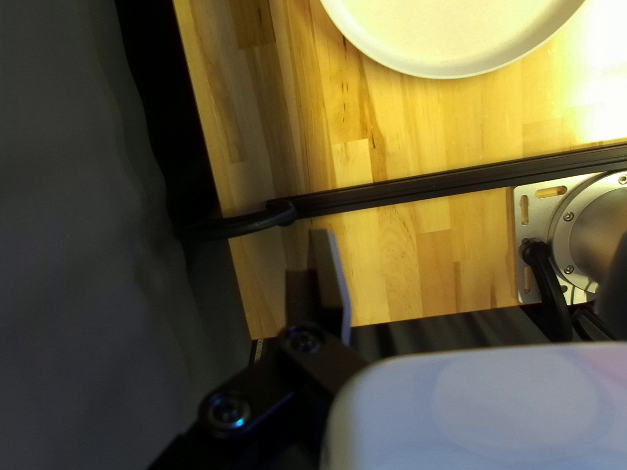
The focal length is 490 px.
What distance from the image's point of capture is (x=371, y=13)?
43.9cm

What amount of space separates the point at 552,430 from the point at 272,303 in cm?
47.1

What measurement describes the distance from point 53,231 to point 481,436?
0.38 meters

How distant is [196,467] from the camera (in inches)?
3.30

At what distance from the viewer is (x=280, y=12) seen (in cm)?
44.0

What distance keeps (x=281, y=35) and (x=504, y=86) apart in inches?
8.08

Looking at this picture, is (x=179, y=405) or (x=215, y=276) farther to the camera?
(x=215, y=276)

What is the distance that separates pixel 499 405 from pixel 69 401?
37.5cm

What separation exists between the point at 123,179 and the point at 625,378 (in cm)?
50.0

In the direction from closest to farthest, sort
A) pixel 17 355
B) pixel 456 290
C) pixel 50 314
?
pixel 17 355 → pixel 50 314 → pixel 456 290

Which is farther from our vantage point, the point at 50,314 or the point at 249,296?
the point at 249,296

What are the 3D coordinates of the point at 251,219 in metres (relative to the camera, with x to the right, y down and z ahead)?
(-0.060, -0.015, 0.468)

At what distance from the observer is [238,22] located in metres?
0.44

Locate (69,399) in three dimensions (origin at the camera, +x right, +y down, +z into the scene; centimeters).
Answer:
(-18.8, 12.7, 36.0)

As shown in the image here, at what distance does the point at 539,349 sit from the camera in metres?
0.08

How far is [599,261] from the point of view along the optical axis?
1.477 feet

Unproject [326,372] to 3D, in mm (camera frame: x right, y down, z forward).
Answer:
(2, 27, 95)

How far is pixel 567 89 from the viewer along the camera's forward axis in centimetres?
46.5

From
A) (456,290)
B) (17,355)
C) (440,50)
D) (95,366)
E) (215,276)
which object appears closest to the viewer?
(17,355)

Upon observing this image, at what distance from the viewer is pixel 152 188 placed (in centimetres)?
56.9

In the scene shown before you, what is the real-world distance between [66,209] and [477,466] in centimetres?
40.5

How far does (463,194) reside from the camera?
49.4 centimetres

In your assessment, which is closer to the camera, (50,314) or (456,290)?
(50,314)
